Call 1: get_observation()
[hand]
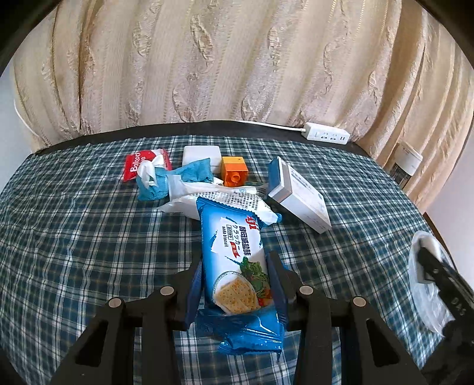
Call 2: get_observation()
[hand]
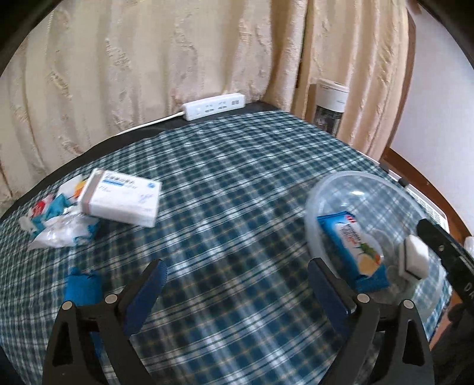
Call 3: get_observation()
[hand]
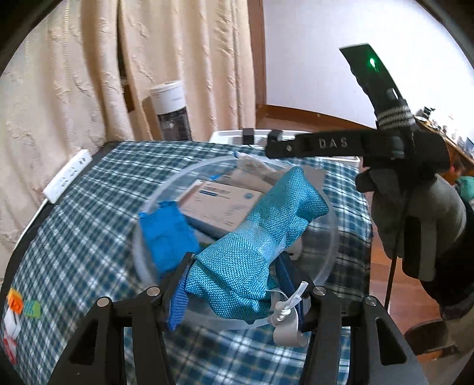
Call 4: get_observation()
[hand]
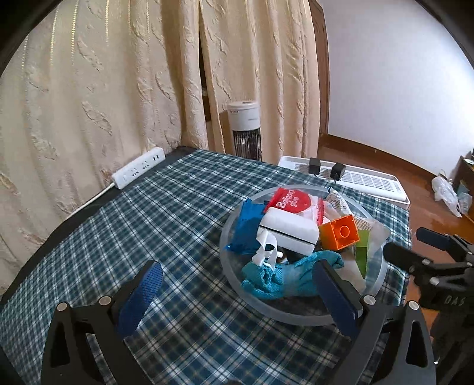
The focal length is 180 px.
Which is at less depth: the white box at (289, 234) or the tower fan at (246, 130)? the white box
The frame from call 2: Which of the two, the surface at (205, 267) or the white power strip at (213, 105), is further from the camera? the white power strip at (213, 105)
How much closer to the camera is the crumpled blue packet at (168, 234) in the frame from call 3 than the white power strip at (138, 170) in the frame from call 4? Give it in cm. 30.7 centimetres
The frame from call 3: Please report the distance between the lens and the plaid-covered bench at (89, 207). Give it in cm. about 26.3 centimetres
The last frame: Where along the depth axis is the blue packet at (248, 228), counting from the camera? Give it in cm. about 22.1 centimetres
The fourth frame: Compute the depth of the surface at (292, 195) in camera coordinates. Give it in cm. about 25.0 centimetres
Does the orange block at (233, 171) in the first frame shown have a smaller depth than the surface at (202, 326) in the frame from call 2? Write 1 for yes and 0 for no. 0
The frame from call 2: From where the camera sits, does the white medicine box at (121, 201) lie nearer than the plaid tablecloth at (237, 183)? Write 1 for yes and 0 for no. 1
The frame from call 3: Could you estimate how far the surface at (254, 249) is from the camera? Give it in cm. about 9.8 centimetres
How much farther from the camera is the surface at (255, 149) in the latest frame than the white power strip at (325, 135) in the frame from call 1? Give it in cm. 24.4 centimetres
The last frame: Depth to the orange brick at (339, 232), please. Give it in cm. about 17.0 centimetres
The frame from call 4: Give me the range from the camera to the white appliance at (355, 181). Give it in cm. about 56.2 centimetres
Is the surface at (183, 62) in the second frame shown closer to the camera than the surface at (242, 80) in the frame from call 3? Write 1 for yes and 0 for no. 1
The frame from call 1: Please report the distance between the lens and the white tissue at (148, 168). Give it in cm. about 17.6 centimetres
